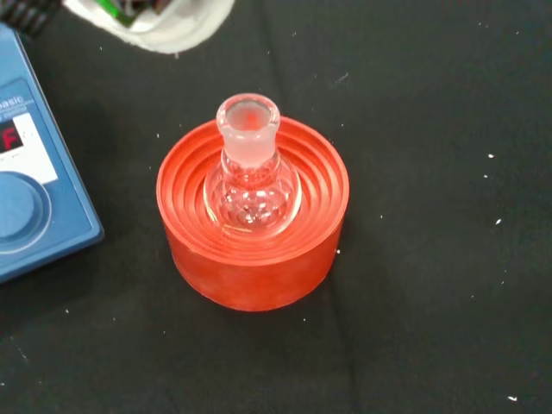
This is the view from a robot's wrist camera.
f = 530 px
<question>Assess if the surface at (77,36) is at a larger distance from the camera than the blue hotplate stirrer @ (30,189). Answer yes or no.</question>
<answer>yes</answer>
